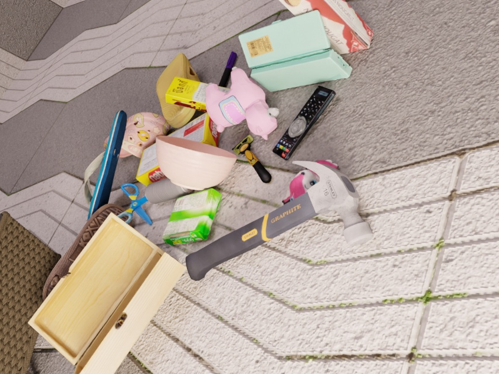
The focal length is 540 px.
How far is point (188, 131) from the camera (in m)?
1.13
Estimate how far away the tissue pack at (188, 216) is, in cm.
97.7
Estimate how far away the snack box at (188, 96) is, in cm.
112.2
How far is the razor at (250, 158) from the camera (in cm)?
96.2
